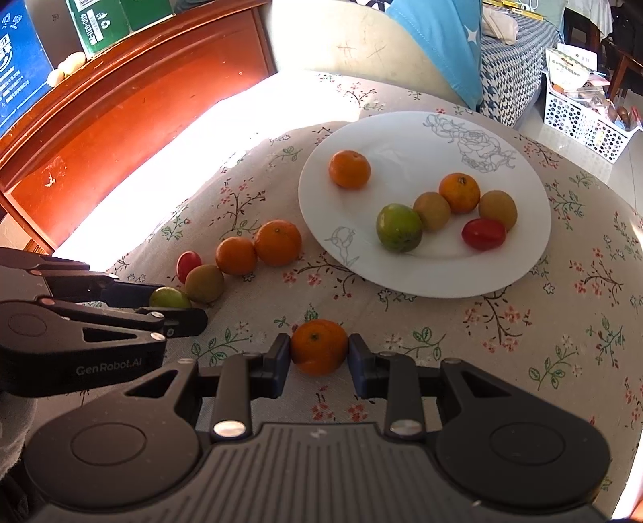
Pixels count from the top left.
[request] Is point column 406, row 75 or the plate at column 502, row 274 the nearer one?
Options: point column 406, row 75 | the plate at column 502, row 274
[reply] the plate at column 502, row 274
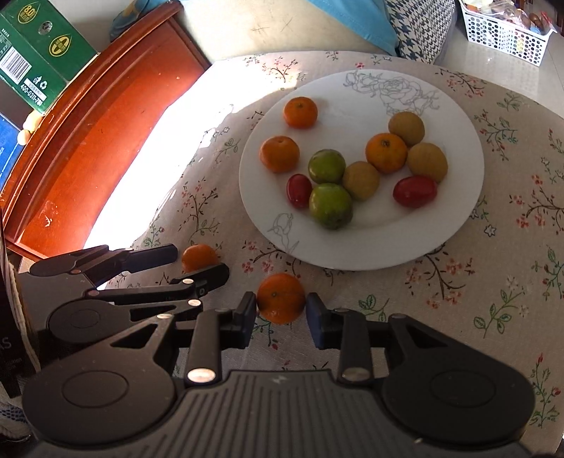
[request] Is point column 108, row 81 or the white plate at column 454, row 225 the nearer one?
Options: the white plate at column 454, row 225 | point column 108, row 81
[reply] the white plate at column 454, row 225
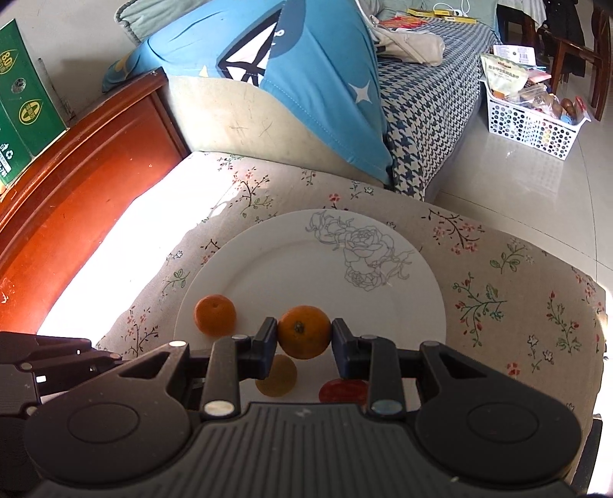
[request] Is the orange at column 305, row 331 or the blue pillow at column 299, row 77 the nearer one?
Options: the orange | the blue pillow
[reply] the orange
